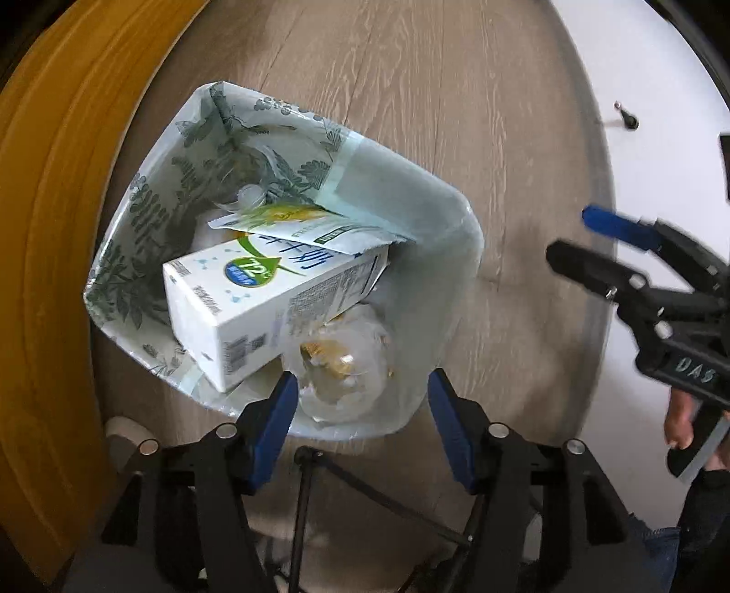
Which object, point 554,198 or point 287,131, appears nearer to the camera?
point 287,131

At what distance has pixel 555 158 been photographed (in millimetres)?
416

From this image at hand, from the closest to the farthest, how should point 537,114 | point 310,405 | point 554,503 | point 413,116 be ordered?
point 554,503 → point 310,405 → point 413,116 → point 537,114

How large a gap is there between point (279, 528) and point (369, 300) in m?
0.449

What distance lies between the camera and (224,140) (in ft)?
0.616

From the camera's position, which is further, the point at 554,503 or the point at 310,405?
the point at 310,405

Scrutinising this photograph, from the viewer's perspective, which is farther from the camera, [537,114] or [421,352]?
[537,114]

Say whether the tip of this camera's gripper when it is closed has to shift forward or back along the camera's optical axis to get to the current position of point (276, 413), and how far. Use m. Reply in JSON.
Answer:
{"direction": "back", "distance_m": 0.039}

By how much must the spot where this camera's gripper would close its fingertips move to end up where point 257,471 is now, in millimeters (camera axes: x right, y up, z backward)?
(-30, -12, 64)

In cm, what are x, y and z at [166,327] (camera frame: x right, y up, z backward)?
(-16.2, -1.7, -19.3)

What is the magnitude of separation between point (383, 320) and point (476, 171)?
292 millimetres

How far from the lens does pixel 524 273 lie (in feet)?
1.383

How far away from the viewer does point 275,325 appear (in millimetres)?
178

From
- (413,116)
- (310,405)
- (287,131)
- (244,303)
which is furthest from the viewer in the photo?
(413,116)

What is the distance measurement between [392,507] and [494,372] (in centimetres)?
27.4

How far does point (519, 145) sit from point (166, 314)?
589mm

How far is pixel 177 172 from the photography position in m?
0.162

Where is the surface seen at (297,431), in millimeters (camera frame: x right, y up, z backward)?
(-43, -84, -174)

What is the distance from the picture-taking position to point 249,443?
0.242 feet

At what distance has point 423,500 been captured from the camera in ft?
1.432

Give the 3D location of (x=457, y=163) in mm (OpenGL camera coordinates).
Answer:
(149, 222, -376)

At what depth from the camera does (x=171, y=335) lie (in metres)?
0.188

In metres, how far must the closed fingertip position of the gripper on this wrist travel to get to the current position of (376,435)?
0.078

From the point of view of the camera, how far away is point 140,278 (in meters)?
0.190

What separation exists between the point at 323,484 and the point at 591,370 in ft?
2.139

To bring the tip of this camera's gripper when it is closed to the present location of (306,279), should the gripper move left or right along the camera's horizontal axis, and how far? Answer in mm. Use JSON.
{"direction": "left", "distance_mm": 36}

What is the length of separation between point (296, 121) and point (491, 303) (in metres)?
0.378
